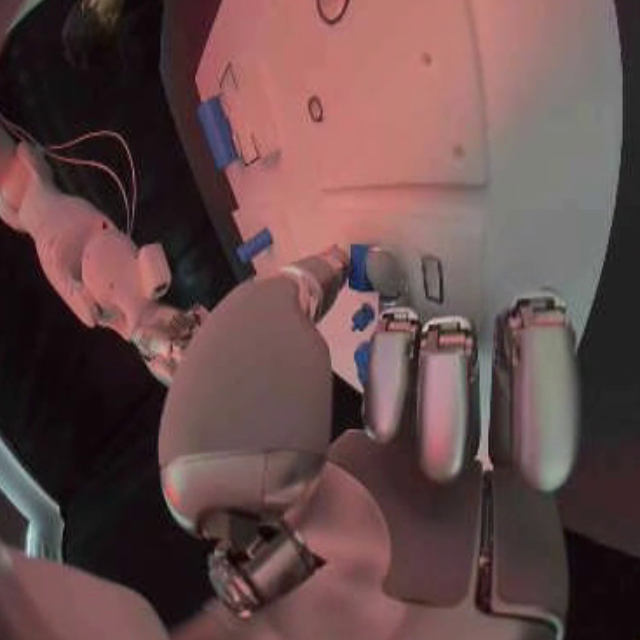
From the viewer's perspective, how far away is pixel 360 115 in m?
0.101

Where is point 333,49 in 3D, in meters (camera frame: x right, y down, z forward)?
(0.002, -0.108, 0.088)

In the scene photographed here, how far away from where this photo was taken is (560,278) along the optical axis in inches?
2.51

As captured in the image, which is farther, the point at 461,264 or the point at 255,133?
the point at 255,133

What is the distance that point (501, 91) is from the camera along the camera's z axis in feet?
0.164

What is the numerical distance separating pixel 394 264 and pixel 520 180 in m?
0.079

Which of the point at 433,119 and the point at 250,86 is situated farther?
the point at 250,86

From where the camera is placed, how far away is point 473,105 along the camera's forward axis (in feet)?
0.198

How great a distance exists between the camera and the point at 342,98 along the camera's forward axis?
102 millimetres

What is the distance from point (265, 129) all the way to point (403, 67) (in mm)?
122

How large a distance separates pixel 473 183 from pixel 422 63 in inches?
1.78

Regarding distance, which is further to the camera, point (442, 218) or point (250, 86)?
point (250, 86)

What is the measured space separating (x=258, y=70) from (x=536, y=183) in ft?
0.608

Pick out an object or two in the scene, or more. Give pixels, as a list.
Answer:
- small blue peg (360,267)

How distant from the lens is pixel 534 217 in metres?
0.063

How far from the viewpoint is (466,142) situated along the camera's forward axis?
0.230 feet

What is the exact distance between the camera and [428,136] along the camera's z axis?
0.081 meters

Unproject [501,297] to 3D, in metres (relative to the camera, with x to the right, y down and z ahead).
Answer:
(0.086, -0.007, 0.092)
